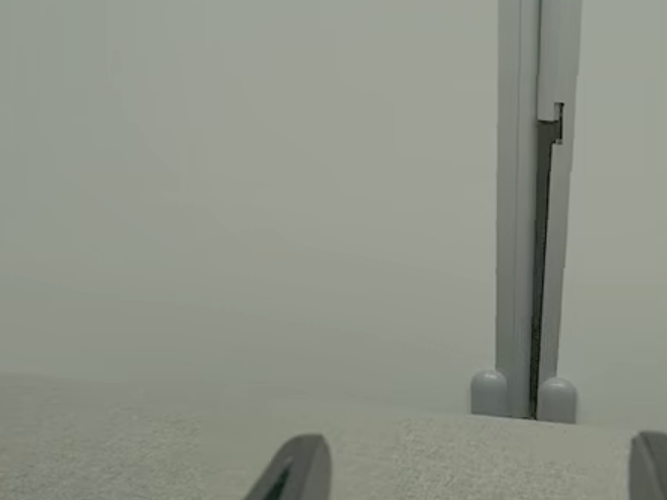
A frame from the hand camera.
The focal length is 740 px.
[INFO] point (587, 94) depth value: 64.5 centimeters
[INFO] straight-line distance point (172, 5) to point (399, 387): 42.3 centimeters
[INFO] real distance point (554, 339) to point (270, 142): 33.8 centimeters
